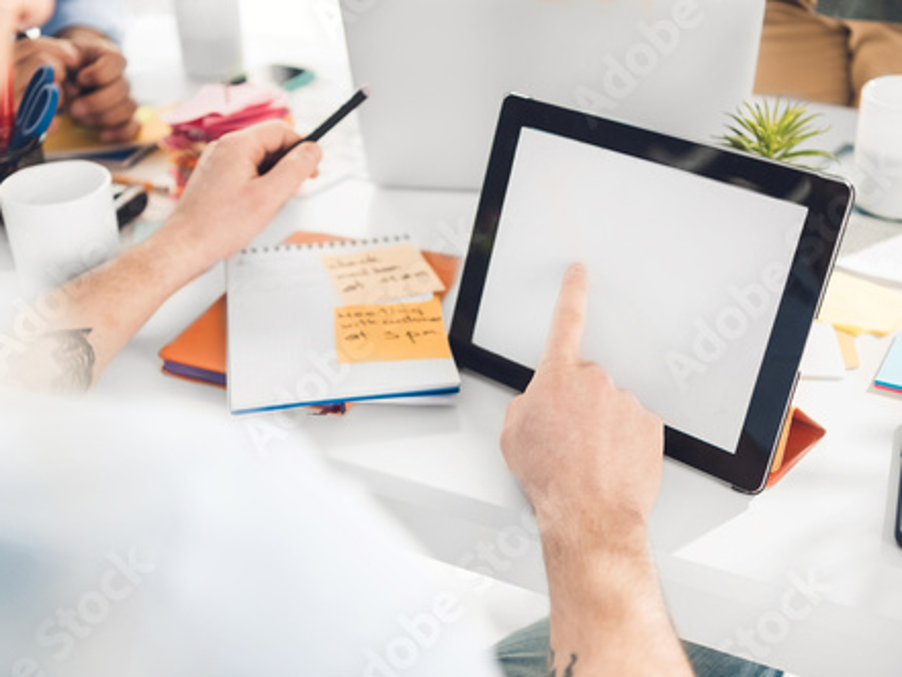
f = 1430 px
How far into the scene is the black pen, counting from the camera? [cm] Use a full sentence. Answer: The camera is separated from the black pen by 108.9 centimeters.
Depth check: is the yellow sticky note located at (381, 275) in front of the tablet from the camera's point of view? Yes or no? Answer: No.
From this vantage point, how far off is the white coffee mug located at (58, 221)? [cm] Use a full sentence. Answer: The picture puts the white coffee mug located at (58, 221) at a depth of 101.1 centimeters.
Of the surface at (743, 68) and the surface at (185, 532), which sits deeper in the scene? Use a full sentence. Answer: Looking at the surface at (743, 68) and the surface at (185, 532), the one further back is the surface at (743, 68).
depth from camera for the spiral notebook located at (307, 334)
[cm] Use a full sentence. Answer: The spiral notebook located at (307, 334) appears at a camera distance of 99.5 centimeters.
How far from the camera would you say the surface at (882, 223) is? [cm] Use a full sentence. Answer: From where the picture was taken, the surface at (882, 223) is about 110.5 centimeters away.
